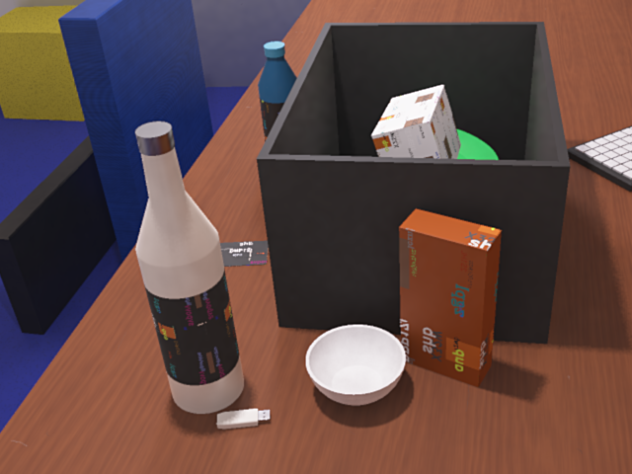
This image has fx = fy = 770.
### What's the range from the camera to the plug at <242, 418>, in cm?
76.2

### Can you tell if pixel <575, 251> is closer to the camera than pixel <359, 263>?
Nope.

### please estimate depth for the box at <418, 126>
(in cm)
84.1

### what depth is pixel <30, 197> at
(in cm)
231.2

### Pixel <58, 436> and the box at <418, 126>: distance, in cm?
49.5

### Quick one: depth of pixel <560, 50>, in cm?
151.3

